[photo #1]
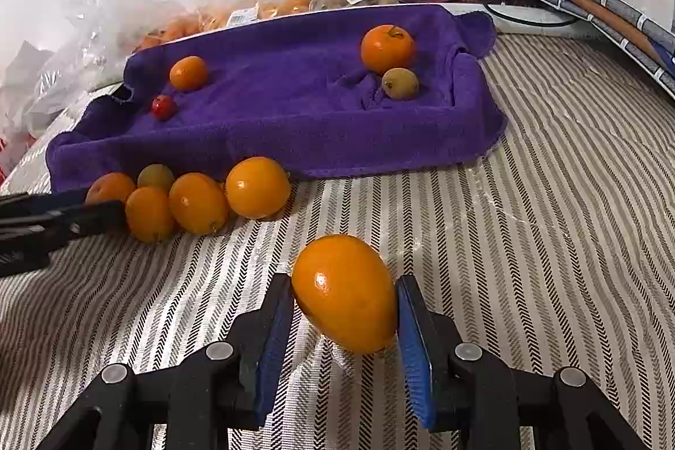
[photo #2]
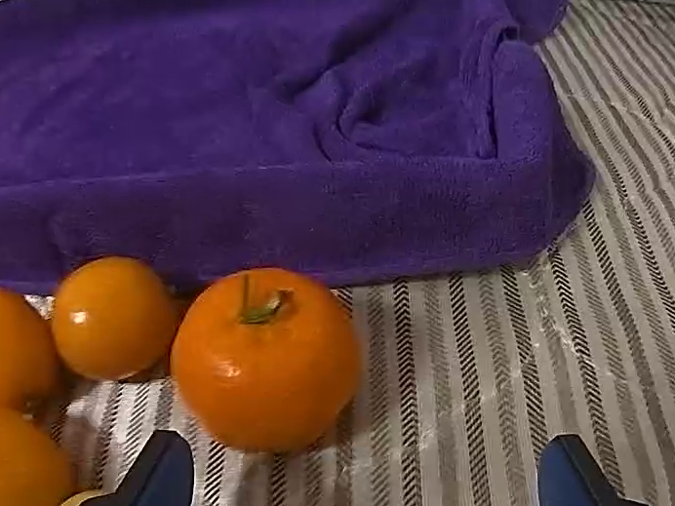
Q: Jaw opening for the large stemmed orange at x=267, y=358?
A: 0.042m
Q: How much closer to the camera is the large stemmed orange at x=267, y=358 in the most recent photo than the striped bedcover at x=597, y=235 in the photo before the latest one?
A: 0.021m
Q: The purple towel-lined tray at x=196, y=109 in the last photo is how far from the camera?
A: 0.234m
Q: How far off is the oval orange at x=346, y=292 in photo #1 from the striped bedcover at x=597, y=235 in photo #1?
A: 0.132m
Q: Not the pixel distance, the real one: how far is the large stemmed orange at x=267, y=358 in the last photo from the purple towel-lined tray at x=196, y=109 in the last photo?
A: 0.151m
